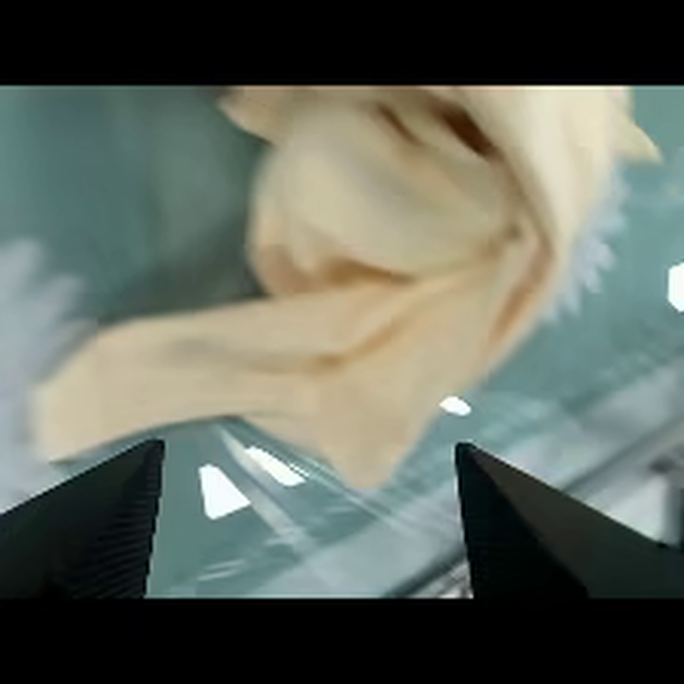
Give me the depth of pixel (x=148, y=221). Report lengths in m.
0.271 m

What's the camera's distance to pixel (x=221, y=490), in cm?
31.4 cm

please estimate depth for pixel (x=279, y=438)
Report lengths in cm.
32.6 cm

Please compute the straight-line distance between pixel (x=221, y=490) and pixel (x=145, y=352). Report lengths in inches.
2.9 in

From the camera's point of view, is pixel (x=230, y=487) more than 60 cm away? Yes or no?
No

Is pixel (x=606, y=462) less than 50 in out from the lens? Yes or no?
Yes

